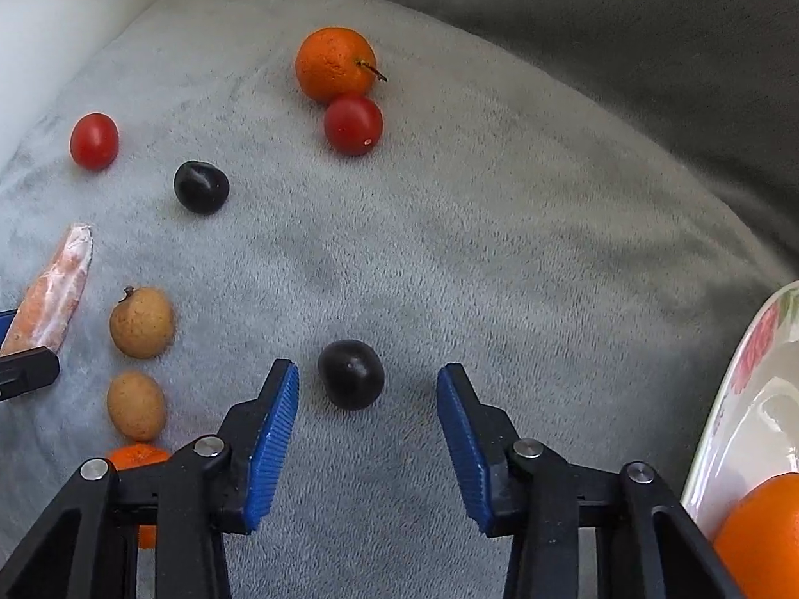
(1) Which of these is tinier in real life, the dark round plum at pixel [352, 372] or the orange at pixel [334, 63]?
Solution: the dark round plum
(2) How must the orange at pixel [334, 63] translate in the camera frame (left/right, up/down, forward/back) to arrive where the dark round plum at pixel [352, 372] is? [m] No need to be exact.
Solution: 0.01 metres right; 0.12 metres down; 0.03 metres back
